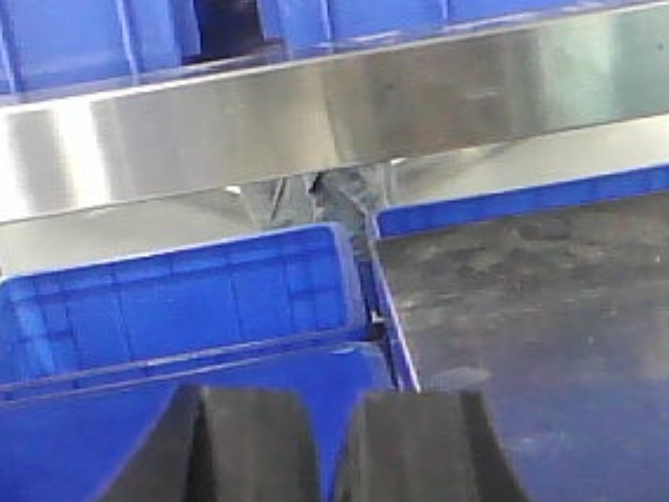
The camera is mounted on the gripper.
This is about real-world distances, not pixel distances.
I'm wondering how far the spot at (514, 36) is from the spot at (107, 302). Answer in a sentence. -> The direct distance between the spot at (107, 302) and the spot at (514, 36) works out to 33.7 in.
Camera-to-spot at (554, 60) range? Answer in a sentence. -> In this image, the depth of the spot at (554, 60) is roughly 23.5 in.
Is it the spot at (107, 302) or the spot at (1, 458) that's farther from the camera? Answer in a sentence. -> Between the spot at (107, 302) and the spot at (1, 458), the greater distance from the camera belongs to the spot at (107, 302).
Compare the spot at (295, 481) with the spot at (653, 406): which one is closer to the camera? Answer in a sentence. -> From the camera's viewpoint, the closer of the spot at (295, 481) and the spot at (653, 406) is the spot at (295, 481).
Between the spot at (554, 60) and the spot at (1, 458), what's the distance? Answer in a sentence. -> The estimated distance from the spot at (1, 458) to the spot at (554, 60) is 26.8 in.
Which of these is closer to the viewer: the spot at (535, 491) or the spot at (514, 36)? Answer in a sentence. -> In the depth comparison of the spot at (535, 491) and the spot at (514, 36), the closer one is the spot at (535, 491).
